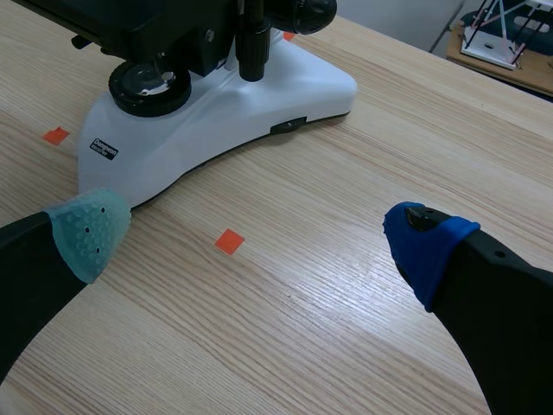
Pixel x=25, y=277 further away than the stage knob at x=251, y=39? Yes or no?

no

Is it the case that pixel x=282, y=91 is closer to the camera than pixel x=532, y=127? Yes or no?

yes

From the camera's viewpoint, is pixel x=139, y=78 closer in than pixel x=336, y=57? Yes or no?

yes

